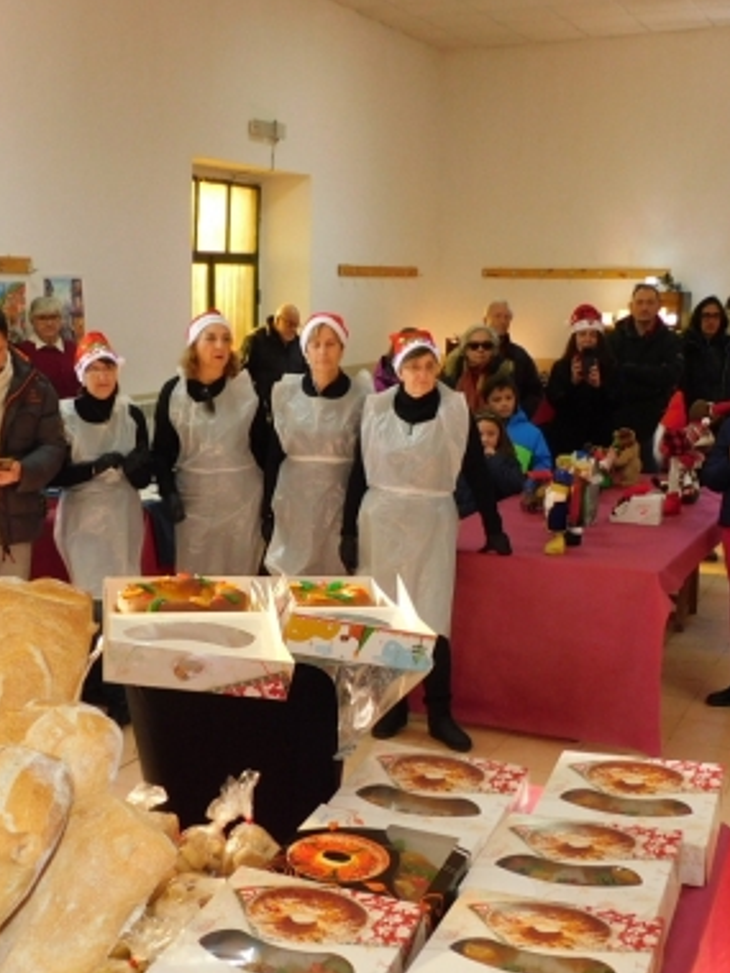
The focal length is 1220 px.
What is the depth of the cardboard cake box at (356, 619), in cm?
219.9
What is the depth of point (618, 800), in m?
1.864
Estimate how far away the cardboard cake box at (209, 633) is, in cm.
214.6
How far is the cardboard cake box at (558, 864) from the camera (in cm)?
163.5
